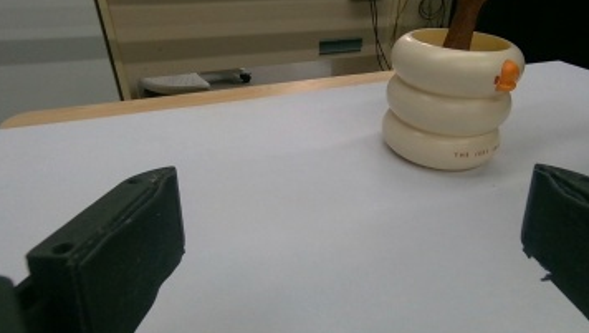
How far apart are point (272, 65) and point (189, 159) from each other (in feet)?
4.22

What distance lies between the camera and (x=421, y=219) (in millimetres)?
245

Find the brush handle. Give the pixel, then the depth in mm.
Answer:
(465, 15), 274 mm

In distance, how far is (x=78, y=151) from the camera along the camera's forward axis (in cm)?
32.3

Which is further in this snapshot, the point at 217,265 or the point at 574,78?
the point at 574,78

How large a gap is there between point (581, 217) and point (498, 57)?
0.699ft

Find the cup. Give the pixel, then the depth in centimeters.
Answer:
[447, 100], 26.4 centimeters

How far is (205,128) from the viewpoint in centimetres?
36.1

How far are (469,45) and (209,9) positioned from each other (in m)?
1.22

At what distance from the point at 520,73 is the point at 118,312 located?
28.3cm

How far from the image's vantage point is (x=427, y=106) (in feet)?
0.89

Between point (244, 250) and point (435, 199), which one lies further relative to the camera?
point (435, 199)

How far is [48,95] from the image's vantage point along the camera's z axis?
1.23m

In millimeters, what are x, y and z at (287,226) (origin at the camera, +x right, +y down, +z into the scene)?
(-5, 39, 240)

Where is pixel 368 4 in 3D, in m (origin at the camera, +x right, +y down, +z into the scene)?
(0.315, -0.694, 1.499)

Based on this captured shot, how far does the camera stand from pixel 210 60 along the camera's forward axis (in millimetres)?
1420

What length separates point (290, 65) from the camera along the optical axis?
1585mm

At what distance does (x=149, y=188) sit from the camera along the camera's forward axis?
0.255 ft

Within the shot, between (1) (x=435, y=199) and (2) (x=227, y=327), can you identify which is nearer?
(2) (x=227, y=327)
